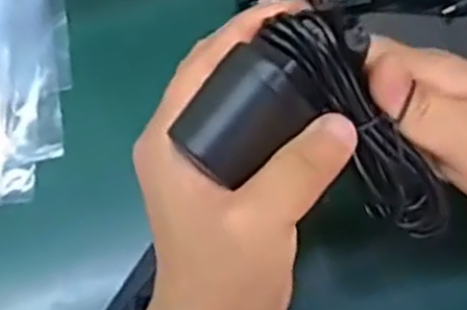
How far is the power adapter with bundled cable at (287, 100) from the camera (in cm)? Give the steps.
Edge pixels: (169, 131), (445, 227)
Actual span ~ 10.0 cm
Span in the image = sqrt((445 - 169)**2 + (227 - 131)**2) = 292 px
Focal length ~ 780 px
Depth = focal length * actual span / span in the image = 780 * 10.0 / 292 = 26.7 cm
